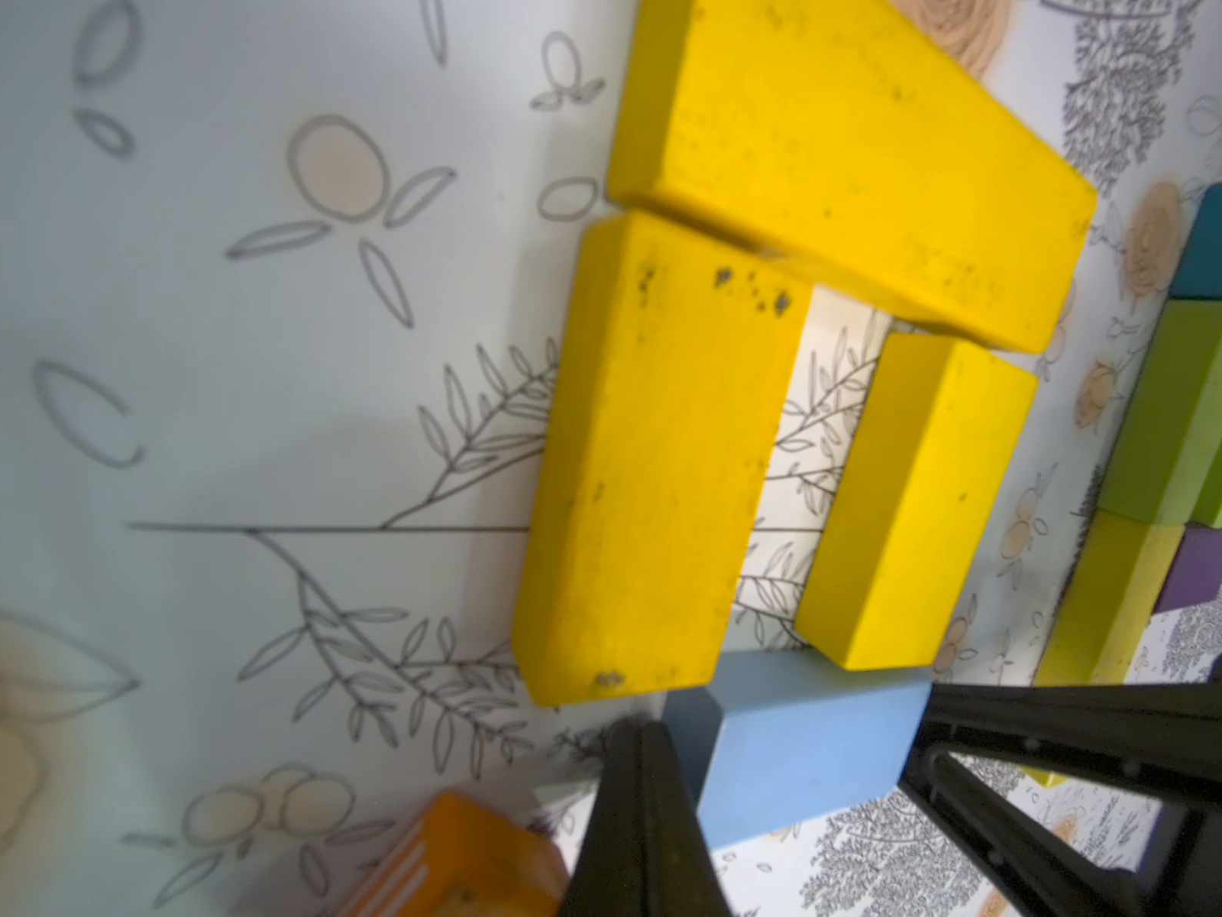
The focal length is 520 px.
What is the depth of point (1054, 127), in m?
0.107
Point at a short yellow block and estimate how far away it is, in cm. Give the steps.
Location: (948, 403)
Opposite edges: (847, 669), (969, 343)
Size in pixels = √((969 - 847)² + (669 - 343)²) = 348 px
Real size ≈ 5.9 cm
Distance from the camera = focal length · real size / size in pixels = 520 · 5.9 / 348 = 8.8 cm
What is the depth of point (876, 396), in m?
0.100
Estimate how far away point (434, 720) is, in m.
0.077
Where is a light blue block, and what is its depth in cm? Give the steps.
Location: (790, 737)
Opposite edges: (782, 651), (832, 811)
Size in pixels = √((832 - 782)² + (811 - 651)²) = 168 px
Real size ≈ 3.3 cm
Distance from the camera = focal length · real size / size in pixels = 520 · 3.3 / 168 = 10.2 cm
